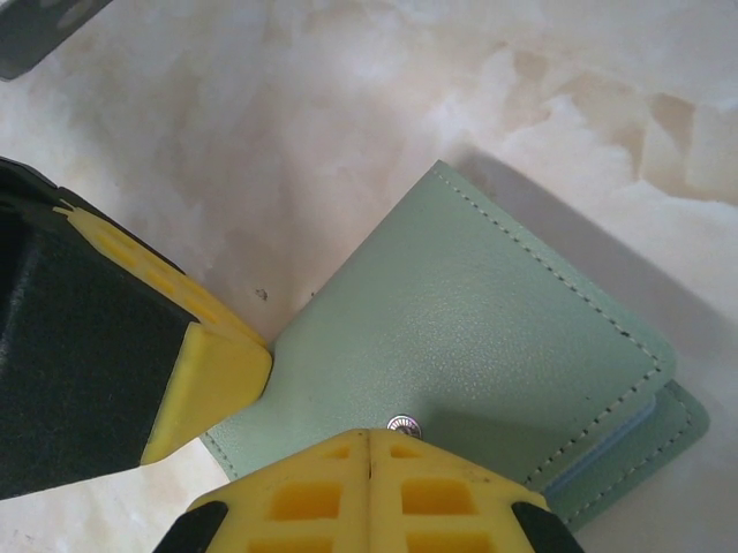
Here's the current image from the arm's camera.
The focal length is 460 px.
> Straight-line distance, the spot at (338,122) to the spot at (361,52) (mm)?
23
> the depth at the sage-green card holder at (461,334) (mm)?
99
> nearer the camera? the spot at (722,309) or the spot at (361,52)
spot at (722,309)
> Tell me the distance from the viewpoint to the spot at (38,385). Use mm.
85
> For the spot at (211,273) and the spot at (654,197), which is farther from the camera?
spot at (211,273)
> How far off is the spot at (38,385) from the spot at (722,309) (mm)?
139
